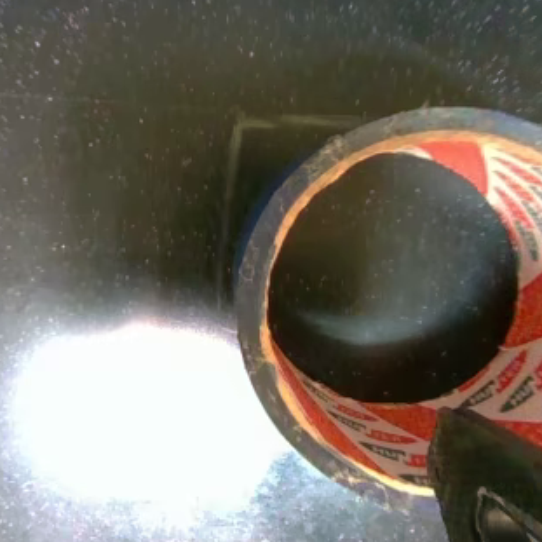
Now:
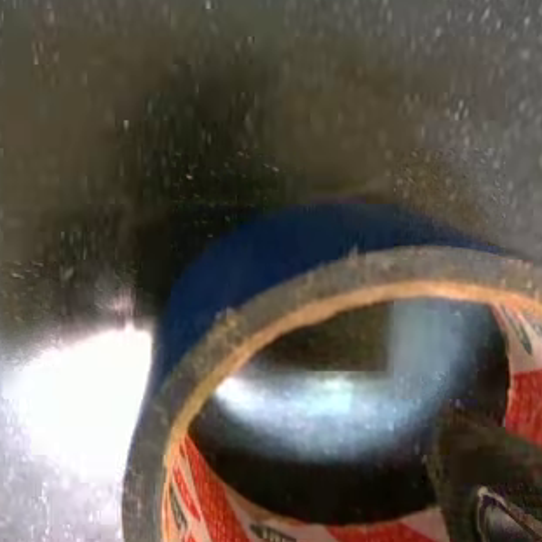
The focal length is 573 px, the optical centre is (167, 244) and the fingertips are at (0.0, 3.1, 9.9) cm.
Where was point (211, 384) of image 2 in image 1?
[318, 186]
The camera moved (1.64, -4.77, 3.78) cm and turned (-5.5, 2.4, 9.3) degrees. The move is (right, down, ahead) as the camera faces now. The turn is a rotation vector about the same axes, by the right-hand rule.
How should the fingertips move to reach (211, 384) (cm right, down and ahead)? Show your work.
Match in image 1: (318, 186)
Lens distortion: small
With the camera's turn undone = (318, 186) rotated by (5.5, -2.4, -9.3) degrees = (279, 109)
Shift in y = 109 - 384 = -275 px
Pixels from centre = 109 - 244 = -135 px
Depth = (focal length × move down - pixels from centre × move ahead) / shift = (573 × (-4.77) - (-135) × 3.78) / (-275) = (-2733.21 - (-510.3)) / (-275) = -2222.91 / (-275) = 8.1 cm
Right of the camera = (x - centre x) × depth / focal length = (211 - 167) × 8.1 / 573 = 0.6 cm
Down from the camera = (y - centre y) × depth / focal length = (384 - 244) × 8.1 / 573 = 2.0 cm
From the fingertips = (right, down, depth) - fingertips = (0.6, 2.0, 8.1) - (0.0, 3.1, 9.9) = (0.6, -1.1, -1.8) cm
Between the fingers? no
